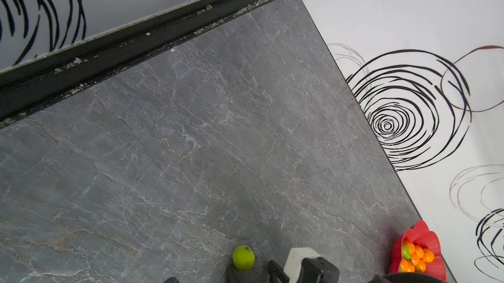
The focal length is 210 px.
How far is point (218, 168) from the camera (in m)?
0.300
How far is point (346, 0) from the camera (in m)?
0.449
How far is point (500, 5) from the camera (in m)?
0.341
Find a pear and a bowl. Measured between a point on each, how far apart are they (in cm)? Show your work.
Pear: pixel (244, 258), depth ≈ 27.4 cm
Bowl: pixel (430, 237), depth ≈ 55.3 cm
Gap in the image plane ≈ 46.2 cm
Depth gap = 55.3 - 27.4 = 27.9 cm
Distance = √(gap in the image plane² + depth gap²) = √(46.2² + 27.9²) = 54.0 cm
